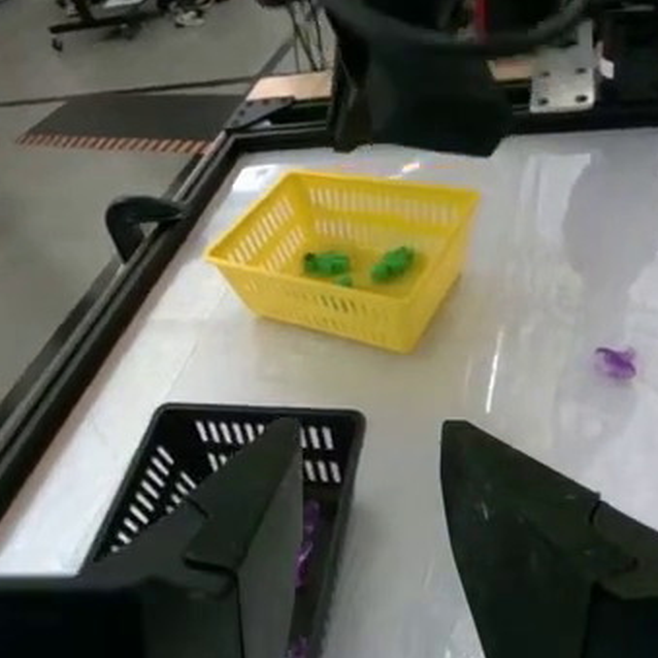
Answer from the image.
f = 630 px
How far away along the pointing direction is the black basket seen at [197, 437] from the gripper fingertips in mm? 197 millimeters
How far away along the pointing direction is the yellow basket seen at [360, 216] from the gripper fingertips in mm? 363 millimeters
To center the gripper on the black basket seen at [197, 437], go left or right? left
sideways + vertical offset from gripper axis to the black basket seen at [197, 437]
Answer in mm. left 74 millimeters, down 107 millimeters
